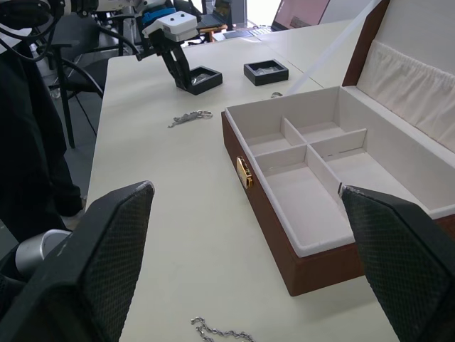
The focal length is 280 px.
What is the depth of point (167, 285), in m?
0.234
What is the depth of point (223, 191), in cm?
31.3
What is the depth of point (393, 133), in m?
0.294
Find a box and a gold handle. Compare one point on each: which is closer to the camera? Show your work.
Box: at (259, 78), depth ≈ 51.8 cm
Gold handle: at (245, 176), depth ≈ 26.2 cm
Depths: 26.2 < 51.8
Answer: gold handle
